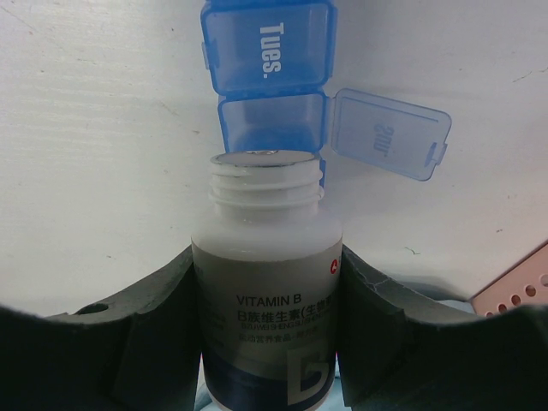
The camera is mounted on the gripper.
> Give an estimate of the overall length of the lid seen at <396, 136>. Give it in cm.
It's 3.8 cm long.
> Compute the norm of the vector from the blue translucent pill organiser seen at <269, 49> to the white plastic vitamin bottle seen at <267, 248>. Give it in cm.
They're about 5.9 cm apart.
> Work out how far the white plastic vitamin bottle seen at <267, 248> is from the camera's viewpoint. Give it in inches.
Around 3.6 in.
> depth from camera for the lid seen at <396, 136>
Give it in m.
Roughly 0.111 m.
